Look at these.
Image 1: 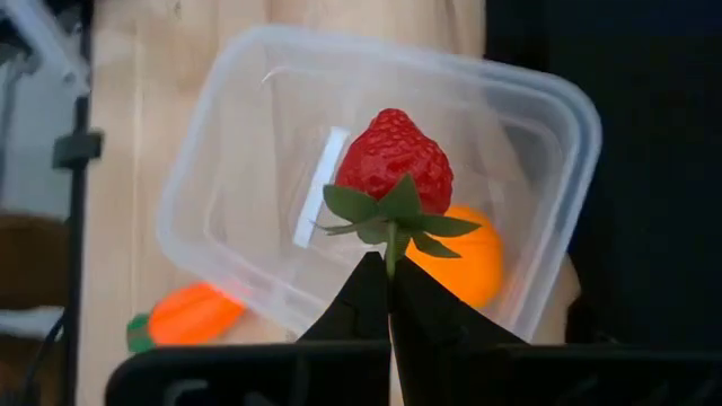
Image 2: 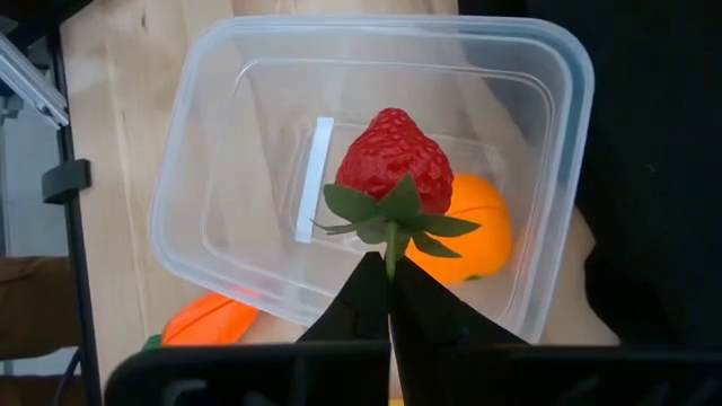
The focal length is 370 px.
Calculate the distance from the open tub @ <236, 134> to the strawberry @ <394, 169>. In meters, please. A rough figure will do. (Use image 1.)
0.20
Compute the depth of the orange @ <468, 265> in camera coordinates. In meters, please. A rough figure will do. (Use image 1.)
0.17
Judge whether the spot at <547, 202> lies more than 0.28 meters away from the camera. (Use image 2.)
Nope
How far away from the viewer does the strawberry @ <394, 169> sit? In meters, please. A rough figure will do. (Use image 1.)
0.11
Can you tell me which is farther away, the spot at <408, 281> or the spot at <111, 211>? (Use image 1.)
spot at <111, 211>
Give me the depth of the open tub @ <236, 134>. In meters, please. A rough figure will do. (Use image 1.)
0.27
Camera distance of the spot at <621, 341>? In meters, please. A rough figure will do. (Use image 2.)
0.16
